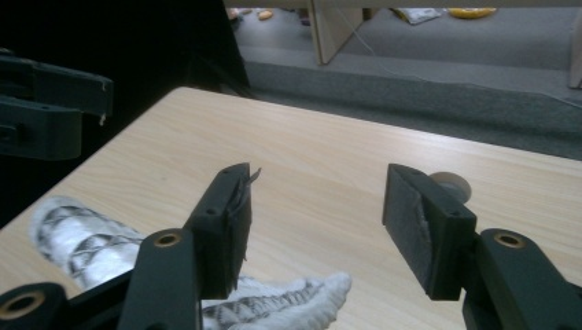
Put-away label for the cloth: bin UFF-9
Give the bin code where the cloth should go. The cloth should go in bin UFF-9.
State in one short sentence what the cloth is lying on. The cloth is lying on the light wooden table.
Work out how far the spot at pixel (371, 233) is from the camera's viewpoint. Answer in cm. It's roughly 31.5 cm from the lens.
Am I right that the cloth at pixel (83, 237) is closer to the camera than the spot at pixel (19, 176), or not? Yep.
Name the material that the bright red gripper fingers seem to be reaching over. The fingers are black; light wood.
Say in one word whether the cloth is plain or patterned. Patterned
